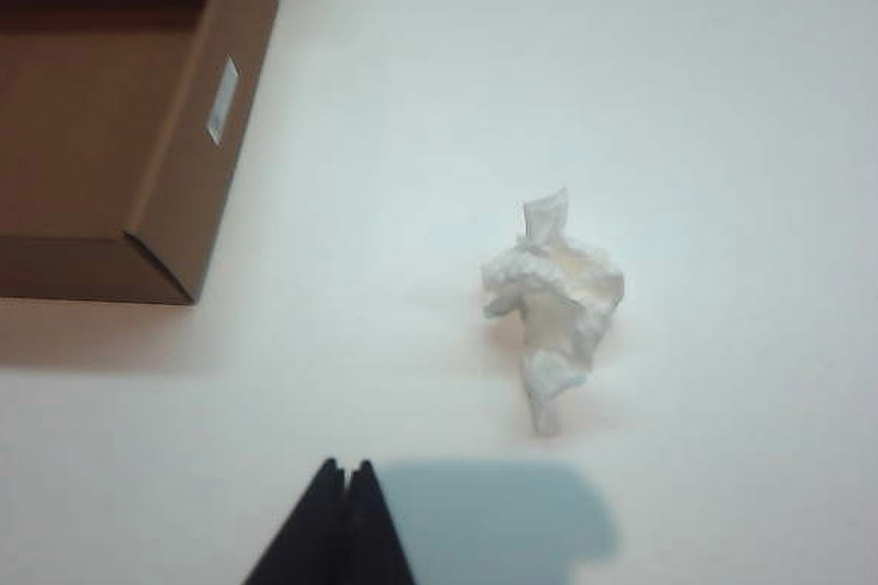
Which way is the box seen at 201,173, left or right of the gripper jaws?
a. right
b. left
b
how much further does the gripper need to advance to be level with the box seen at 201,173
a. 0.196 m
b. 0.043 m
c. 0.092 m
a
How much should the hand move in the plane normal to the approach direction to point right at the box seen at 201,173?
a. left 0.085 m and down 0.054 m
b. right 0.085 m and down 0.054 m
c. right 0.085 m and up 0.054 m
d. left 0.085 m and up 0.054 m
a
